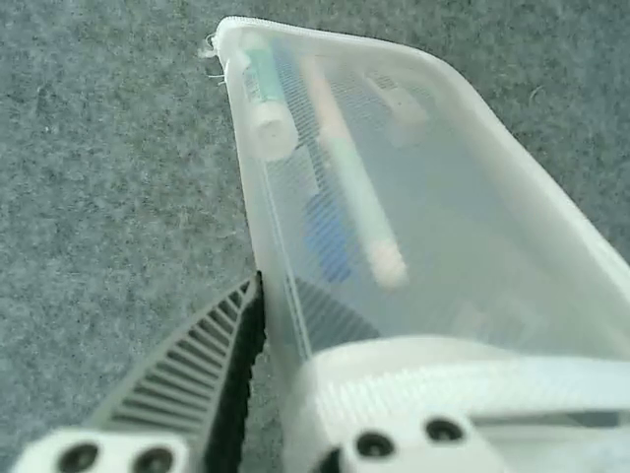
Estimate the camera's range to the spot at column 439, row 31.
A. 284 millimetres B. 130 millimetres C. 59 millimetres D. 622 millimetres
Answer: A. 284 millimetres
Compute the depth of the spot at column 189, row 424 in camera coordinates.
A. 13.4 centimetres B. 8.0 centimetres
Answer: B. 8.0 centimetres
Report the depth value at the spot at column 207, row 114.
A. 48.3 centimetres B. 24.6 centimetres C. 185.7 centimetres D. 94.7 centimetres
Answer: B. 24.6 centimetres
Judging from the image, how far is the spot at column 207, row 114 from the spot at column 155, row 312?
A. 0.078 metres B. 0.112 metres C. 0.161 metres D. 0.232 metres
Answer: B. 0.112 metres
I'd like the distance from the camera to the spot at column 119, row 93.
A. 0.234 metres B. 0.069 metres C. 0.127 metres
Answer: A. 0.234 metres
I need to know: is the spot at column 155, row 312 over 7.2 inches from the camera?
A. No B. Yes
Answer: B. Yes
